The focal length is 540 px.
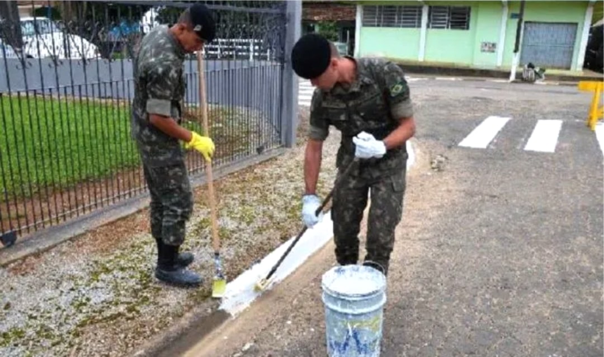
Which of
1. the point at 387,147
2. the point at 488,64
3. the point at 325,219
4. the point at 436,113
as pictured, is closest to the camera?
the point at 387,147

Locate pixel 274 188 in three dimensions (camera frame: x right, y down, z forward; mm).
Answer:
(-299, 111, 5980)

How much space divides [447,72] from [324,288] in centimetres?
2147

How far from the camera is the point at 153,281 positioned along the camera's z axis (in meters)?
3.74

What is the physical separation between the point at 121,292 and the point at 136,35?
8.16 feet

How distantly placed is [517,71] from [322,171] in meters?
17.7

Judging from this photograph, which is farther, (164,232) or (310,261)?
(310,261)

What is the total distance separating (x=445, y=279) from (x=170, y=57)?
2495 mm

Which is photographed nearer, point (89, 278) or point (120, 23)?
point (89, 278)

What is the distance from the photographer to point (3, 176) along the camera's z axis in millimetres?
4176

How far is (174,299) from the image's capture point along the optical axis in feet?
11.6

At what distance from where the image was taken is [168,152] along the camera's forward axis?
333 cm

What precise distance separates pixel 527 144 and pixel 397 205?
636 cm

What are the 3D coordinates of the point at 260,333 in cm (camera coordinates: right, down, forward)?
(-26, 95, 333)

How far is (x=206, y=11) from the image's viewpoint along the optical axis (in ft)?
10.0

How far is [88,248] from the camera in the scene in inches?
165

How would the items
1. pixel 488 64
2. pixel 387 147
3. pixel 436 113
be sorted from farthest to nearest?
pixel 488 64 > pixel 436 113 > pixel 387 147

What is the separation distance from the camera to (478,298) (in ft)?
12.2

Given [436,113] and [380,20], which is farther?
[380,20]

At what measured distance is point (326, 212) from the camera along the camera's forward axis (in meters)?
5.43

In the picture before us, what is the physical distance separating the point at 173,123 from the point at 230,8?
315 centimetres

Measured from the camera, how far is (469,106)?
13.1 m

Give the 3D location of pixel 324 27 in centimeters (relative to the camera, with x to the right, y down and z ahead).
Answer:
(108, -720, 2588)
